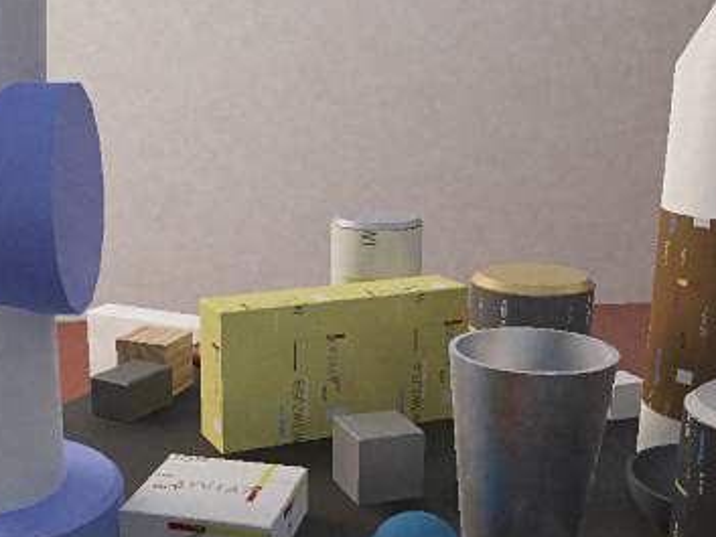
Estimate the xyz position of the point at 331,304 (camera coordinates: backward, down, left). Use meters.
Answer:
(-0.660, 0.023, 0.016)

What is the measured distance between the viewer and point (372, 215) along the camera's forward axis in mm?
785

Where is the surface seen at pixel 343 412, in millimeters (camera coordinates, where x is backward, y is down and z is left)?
(-679, 93, 9)

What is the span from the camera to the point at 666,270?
0.609m

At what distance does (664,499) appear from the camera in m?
0.521

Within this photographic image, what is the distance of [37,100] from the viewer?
44.8 cm

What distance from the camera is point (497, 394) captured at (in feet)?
1.549

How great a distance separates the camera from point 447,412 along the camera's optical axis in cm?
71.7

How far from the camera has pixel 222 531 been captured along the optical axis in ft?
1.630

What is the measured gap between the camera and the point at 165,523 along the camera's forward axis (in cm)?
50.2

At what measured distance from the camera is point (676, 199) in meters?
0.599
